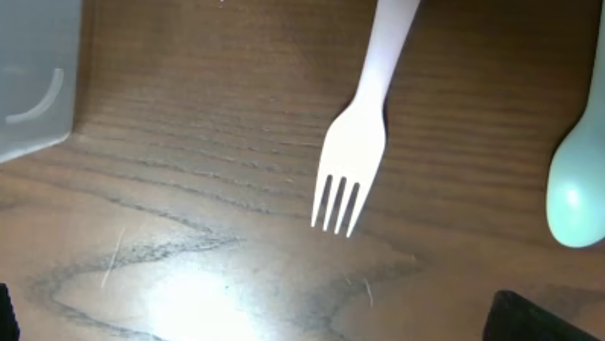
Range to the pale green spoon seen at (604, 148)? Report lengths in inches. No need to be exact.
8 in
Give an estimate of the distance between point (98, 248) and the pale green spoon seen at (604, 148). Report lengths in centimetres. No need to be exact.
23 cm
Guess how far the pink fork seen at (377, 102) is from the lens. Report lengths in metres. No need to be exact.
0.22 m
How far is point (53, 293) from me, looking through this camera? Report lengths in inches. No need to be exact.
9 in
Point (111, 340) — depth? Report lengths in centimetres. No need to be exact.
24 cm
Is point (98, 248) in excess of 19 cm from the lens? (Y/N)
Y
